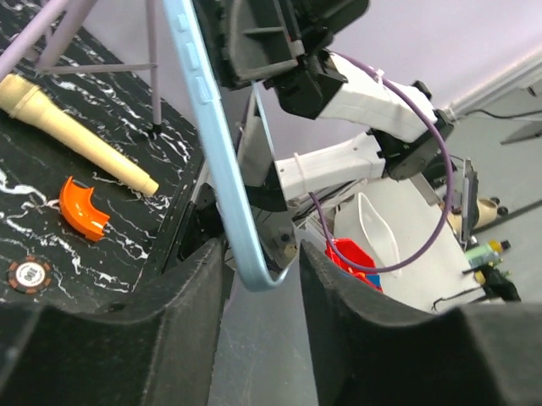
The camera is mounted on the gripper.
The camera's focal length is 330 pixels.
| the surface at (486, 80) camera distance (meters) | 0.687 |
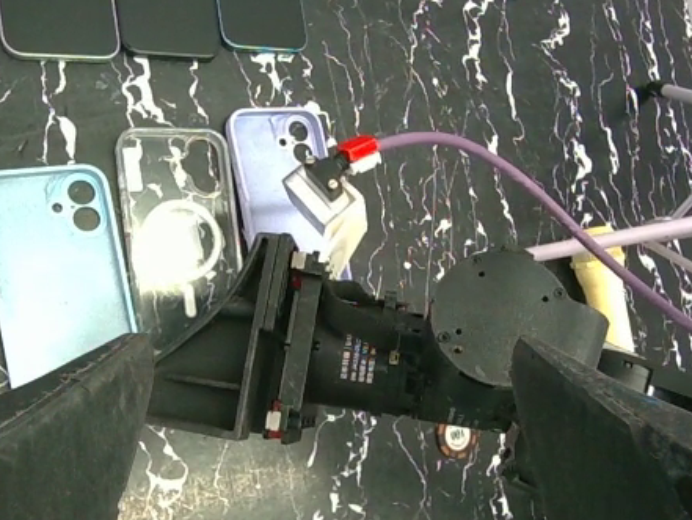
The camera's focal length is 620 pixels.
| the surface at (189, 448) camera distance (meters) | 0.403 |
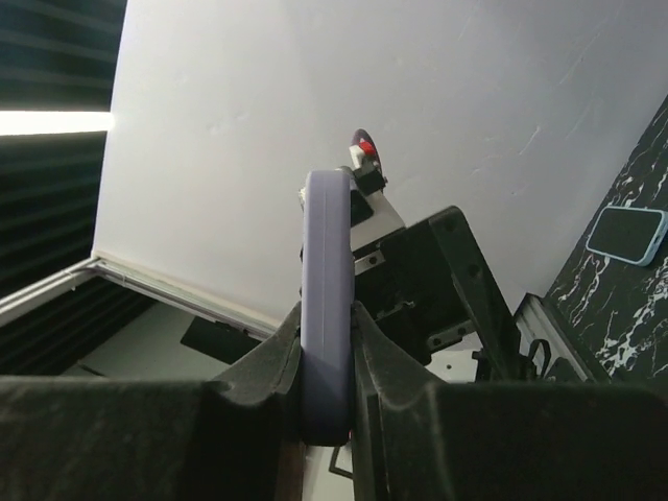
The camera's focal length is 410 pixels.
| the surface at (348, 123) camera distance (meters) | 0.771 |
